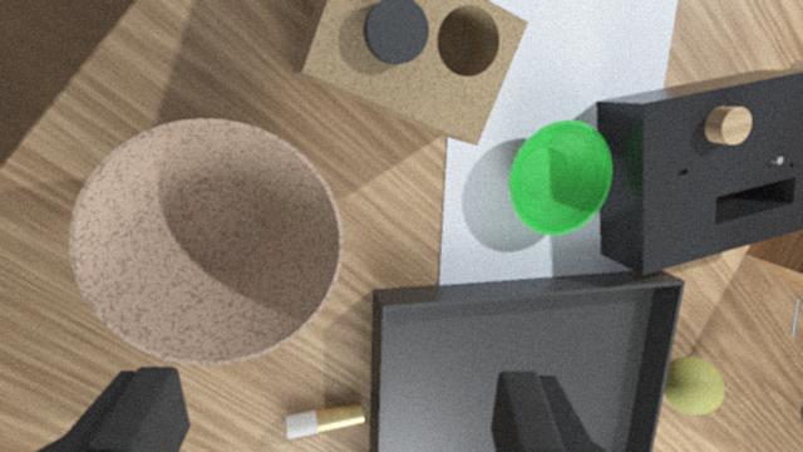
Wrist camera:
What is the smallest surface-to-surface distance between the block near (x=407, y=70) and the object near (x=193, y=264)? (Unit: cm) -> 4 centimeters.
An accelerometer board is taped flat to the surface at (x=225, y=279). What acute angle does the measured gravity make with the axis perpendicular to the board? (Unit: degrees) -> 56 degrees.
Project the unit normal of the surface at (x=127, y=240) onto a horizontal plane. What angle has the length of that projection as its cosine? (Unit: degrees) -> 31 degrees.
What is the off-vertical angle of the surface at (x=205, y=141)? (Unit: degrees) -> 29 degrees.
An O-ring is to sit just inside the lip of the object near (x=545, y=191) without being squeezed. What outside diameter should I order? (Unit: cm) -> 9 centimeters.
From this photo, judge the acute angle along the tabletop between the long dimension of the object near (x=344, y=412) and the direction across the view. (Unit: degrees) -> 2 degrees.
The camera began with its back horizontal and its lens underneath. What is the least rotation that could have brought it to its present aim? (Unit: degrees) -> 22 degrees.
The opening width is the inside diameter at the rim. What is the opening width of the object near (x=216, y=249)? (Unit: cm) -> 15 centimeters.
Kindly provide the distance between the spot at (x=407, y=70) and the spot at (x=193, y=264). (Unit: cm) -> 21 centimeters.
